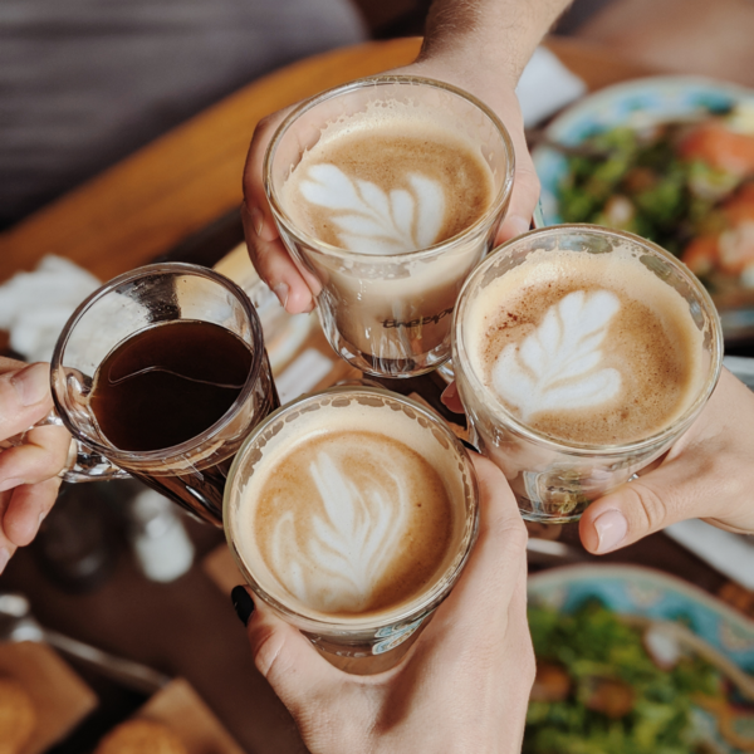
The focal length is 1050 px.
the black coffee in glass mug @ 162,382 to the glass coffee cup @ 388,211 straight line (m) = 0.10
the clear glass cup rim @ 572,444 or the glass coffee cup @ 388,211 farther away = glass coffee cup
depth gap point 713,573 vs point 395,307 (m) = 0.14
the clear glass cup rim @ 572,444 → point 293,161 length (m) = 0.14
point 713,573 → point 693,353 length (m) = 0.20
